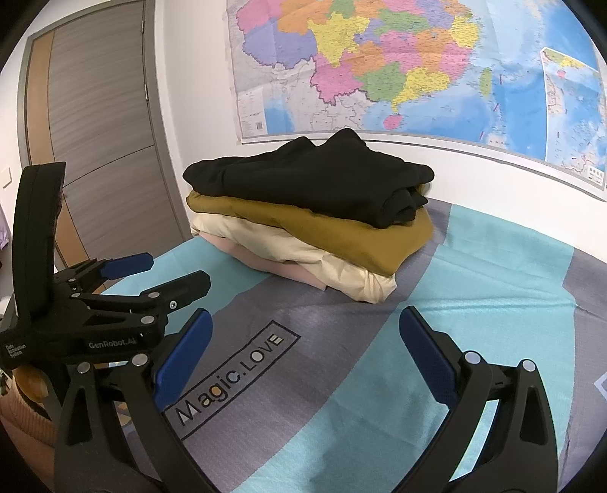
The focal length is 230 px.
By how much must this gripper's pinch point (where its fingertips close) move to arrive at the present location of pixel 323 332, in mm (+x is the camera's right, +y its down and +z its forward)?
(17, 48, 98)

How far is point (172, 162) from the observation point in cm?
112.1

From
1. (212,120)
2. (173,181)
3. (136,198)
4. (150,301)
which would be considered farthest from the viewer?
(173,181)

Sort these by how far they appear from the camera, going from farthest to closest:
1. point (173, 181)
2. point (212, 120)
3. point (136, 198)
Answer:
1. point (173, 181)
2. point (136, 198)
3. point (212, 120)

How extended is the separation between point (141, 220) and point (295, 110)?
1.063 metres

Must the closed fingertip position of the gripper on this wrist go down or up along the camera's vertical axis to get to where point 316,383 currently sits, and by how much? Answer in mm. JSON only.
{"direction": "down", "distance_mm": 80}

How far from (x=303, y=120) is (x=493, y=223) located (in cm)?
43.2

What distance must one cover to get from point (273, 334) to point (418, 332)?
6.81 inches

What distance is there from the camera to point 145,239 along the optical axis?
1098mm

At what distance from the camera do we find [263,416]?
15.7cm

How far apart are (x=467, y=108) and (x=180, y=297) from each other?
40.7cm

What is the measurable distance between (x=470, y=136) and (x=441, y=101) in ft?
0.228

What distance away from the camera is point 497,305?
0.199 m

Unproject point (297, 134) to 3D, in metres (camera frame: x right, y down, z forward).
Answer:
(-0.017, -0.266, 0.501)

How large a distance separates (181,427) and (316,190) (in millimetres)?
269

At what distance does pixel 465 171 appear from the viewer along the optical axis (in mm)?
287

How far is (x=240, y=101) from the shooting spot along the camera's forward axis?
22.66 inches

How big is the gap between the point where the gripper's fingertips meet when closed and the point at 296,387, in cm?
9.8

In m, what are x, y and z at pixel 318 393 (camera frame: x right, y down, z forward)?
(0.011, 0.122, 0.172)

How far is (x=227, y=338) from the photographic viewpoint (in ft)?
0.762

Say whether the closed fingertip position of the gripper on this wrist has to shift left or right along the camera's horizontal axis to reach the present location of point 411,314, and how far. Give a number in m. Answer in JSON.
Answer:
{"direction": "right", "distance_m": 0.047}

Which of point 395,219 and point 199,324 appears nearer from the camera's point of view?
point 199,324

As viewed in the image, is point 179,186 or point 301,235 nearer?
point 301,235

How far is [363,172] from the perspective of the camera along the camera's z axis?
0.234 metres

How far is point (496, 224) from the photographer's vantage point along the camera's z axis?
27.0 centimetres

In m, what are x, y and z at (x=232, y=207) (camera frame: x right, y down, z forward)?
(-0.100, -0.058, 0.310)

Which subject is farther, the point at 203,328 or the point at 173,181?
the point at 173,181
